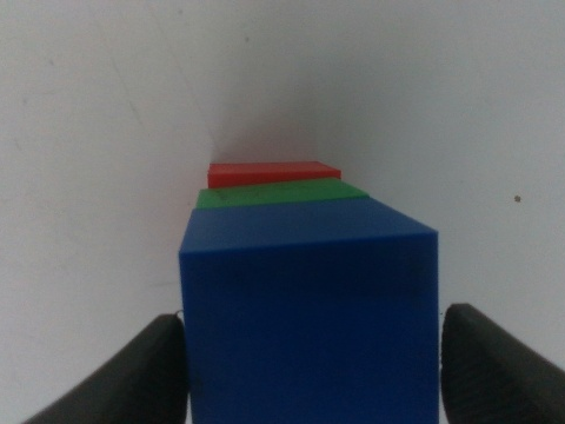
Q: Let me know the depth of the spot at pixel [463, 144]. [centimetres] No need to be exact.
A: 25 centimetres
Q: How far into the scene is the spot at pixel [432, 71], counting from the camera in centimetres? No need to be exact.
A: 24 centimetres
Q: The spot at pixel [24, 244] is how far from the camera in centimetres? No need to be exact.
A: 24 centimetres
